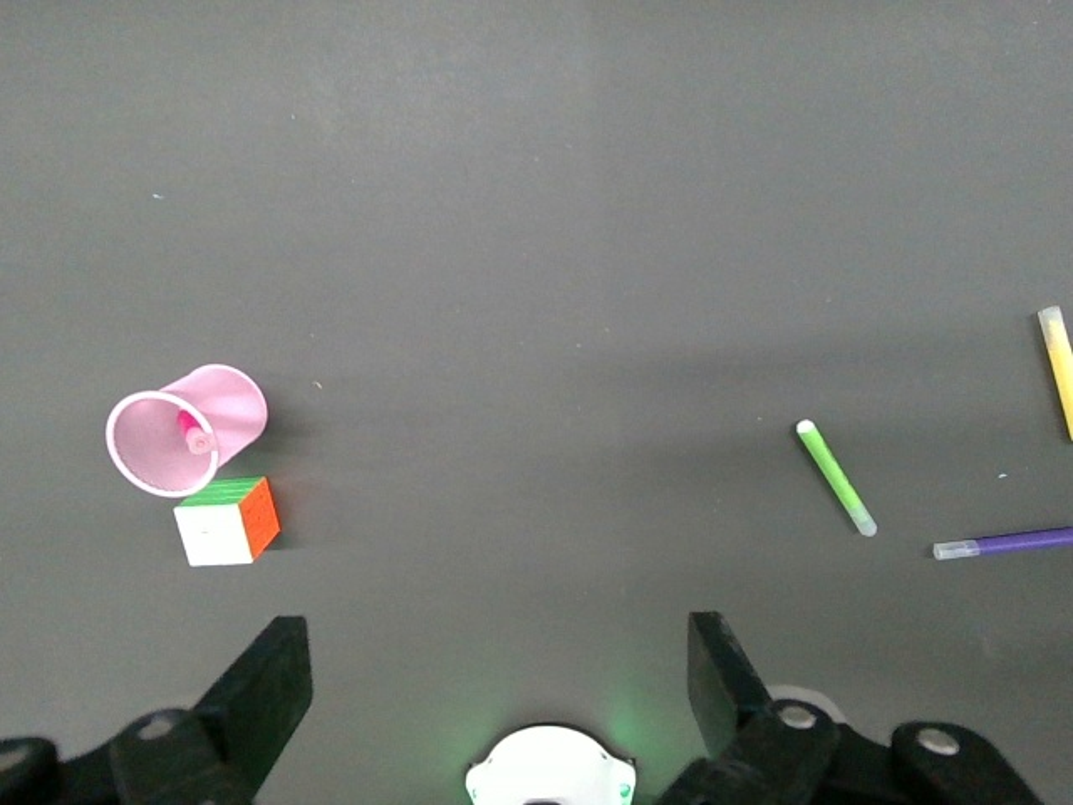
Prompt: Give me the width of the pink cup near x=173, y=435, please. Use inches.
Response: About 3.2 inches, judging by the image.

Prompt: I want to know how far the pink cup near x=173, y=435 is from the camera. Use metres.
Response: The pink cup near x=173, y=435 sits about 0.541 metres away.

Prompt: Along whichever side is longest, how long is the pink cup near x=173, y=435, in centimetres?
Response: My estimate is 12.8 centimetres.

